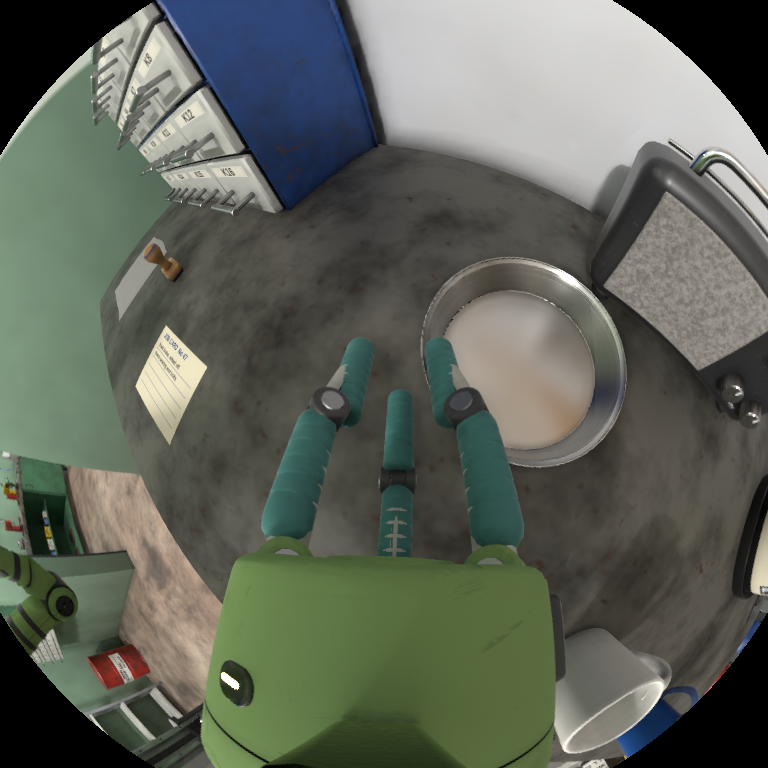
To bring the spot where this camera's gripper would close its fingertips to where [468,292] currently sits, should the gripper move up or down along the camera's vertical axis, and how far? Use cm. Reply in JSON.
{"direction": "up", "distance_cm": 6.9}

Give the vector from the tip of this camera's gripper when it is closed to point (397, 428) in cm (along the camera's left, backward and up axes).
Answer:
(0.1, 0.3, -2.3)

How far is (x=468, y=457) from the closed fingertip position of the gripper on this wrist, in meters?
0.07

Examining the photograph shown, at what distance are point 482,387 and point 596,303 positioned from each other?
0.11 meters

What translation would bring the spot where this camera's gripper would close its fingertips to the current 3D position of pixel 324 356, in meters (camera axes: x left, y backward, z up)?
(0.058, -0.096, 0.022)

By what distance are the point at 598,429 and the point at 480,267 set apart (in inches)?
5.53

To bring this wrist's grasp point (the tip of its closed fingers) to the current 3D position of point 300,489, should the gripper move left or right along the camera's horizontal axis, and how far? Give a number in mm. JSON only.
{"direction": "left", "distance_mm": 29}

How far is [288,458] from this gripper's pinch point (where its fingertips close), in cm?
7.2

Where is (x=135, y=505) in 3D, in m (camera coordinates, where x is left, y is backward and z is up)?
(1.809, -1.217, -0.885)

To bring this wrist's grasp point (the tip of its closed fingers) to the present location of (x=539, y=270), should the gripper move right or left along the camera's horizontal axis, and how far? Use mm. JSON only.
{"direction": "right", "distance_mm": 112}

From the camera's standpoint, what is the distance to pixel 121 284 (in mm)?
415

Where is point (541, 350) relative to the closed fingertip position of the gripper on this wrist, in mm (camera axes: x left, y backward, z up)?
(-112, -49, 24)

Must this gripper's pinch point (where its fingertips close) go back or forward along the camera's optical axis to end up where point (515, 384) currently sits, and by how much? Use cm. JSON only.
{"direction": "forward", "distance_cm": 4.7}

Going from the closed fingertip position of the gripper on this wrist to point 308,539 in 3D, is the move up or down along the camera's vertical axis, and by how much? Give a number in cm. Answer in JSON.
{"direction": "down", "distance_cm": 4.1}

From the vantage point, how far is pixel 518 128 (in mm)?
197

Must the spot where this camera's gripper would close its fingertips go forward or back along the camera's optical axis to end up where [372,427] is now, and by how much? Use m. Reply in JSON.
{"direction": "forward", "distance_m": 0.071}

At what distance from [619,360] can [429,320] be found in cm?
14.2

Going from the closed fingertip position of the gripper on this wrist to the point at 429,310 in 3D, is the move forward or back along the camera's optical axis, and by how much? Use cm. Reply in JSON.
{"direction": "forward", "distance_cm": 4.3}

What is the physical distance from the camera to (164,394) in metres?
0.26

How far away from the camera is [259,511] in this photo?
0.649ft
